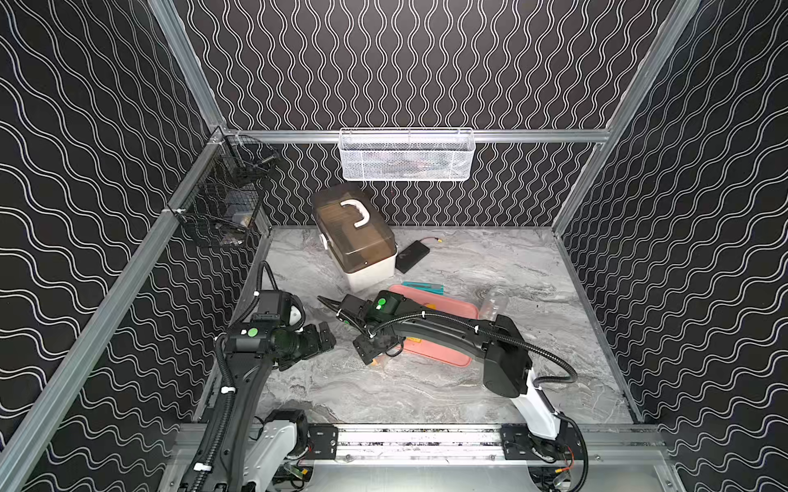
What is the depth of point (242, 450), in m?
0.433
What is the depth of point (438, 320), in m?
0.556
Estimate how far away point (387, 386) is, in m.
0.853
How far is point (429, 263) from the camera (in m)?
1.122
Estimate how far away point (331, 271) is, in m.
1.098
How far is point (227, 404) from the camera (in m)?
0.436
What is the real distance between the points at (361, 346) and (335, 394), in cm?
20.6
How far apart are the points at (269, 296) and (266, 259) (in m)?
0.604
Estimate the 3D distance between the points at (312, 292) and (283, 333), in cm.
49.2
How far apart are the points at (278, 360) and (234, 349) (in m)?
0.198
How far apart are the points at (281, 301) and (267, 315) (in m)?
0.041
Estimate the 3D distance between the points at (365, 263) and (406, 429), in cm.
46.3
